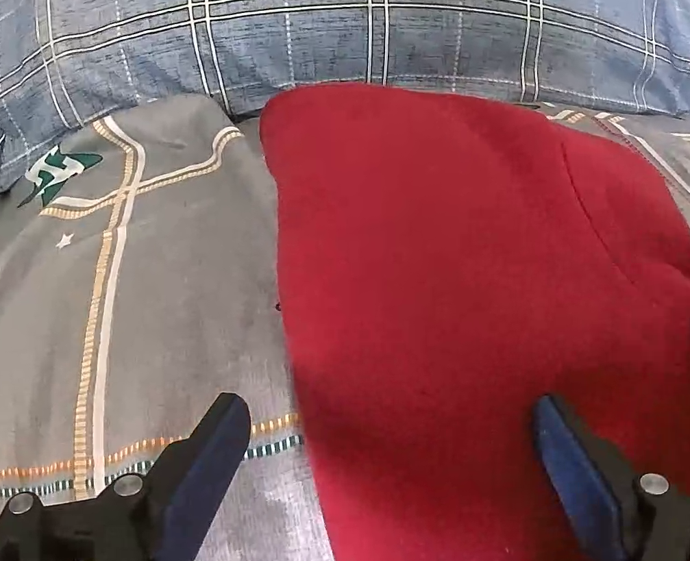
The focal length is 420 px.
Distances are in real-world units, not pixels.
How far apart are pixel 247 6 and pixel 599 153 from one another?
11.90 inches

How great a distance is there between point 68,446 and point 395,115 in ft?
0.676

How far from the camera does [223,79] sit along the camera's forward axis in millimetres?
336

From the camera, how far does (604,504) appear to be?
5.9cm

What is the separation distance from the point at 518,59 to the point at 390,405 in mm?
389

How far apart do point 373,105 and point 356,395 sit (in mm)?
113

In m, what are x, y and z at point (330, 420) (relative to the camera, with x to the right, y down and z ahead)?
(-0.004, 0.037, 0.107)

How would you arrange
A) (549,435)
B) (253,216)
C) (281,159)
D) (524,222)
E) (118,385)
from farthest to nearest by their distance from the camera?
(253,216)
(118,385)
(281,159)
(524,222)
(549,435)

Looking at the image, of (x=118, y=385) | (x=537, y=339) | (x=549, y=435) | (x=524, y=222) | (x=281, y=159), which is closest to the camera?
(x=549, y=435)

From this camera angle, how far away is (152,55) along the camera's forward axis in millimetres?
304

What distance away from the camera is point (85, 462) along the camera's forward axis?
151 millimetres

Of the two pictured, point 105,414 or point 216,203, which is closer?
point 105,414

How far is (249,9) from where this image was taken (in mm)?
300

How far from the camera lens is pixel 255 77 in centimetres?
34.1

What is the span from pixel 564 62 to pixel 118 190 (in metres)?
0.432

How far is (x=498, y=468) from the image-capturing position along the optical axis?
92mm

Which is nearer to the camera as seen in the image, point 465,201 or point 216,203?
point 465,201

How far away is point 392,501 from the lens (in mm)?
92

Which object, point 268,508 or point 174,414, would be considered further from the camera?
point 174,414

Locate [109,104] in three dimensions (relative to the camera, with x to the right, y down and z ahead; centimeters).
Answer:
(-21.8, -15.8, 31.6)

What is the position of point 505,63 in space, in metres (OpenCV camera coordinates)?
(0.153, -0.217, 0.355)

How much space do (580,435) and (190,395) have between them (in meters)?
0.154

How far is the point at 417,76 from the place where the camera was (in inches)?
14.22
